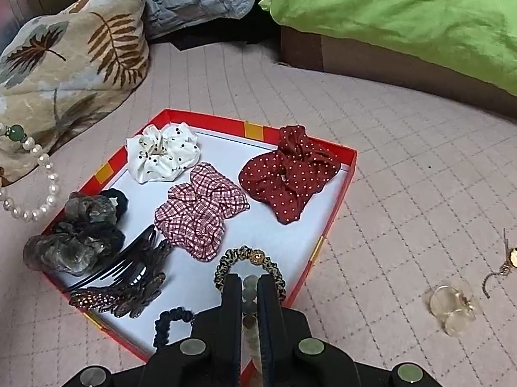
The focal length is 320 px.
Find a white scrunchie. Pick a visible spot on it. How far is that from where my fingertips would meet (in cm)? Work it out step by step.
Where the fingertips would meet: pixel (246, 290), depth ≈ 12.9 cm
White scrunchie: pixel (162, 152), depth ≈ 36.0 cm
Ahead = object depth - fingertip depth = 36.0 - 12.9 = 23.1 cm
Right of the fingertips ≈ -9.5 cm
Down from the fingertips ≈ -9.3 cm
Total distance = √(ahead² + right² + down²) = √(23.1² + (-9.5)² + (-9.3)²) = 26.7 cm
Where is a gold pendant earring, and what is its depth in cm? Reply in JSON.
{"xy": [511, 261], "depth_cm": 22.0}
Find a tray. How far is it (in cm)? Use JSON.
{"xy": [333, 201], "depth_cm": 30.4}
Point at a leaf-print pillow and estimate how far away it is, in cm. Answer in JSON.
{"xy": [67, 71], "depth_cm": 43.5}
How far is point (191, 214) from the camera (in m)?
0.281
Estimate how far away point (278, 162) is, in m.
0.320
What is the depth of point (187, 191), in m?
0.298
